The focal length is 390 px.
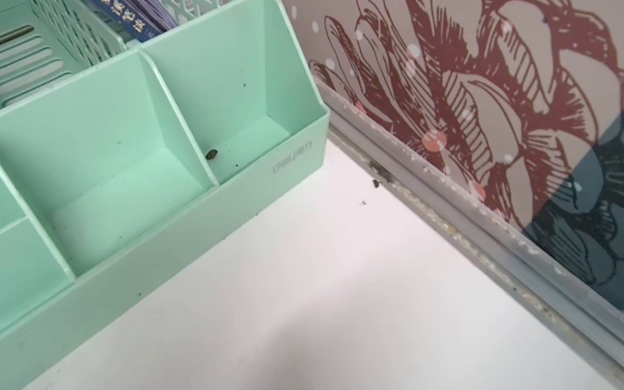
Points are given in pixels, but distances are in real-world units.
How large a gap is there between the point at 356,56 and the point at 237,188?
0.199 m

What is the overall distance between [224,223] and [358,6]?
21.5 centimetres

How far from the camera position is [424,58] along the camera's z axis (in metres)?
0.313

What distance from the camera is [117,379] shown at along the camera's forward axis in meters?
0.176

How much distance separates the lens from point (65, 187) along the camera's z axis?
0.191 m

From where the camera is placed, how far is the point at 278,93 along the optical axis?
0.257m

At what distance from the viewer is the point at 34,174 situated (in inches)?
6.85

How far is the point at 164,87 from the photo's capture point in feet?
0.603

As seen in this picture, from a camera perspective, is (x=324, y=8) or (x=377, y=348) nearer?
(x=377, y=348)

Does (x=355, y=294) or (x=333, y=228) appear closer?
(x=355, y=294)

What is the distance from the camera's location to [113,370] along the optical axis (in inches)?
7.03

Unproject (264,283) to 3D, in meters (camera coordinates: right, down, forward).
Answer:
(-0.028, 0.047, 0.215)

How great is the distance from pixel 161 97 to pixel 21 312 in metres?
0.123

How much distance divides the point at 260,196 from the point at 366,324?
8.9cm

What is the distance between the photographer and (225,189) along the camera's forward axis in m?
0.203

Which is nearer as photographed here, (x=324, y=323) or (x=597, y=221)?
(x=324, y=323)

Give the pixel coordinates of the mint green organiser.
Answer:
[2, 196]

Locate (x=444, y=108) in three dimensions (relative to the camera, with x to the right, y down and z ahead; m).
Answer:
(0.099, -0.062, 0.321)
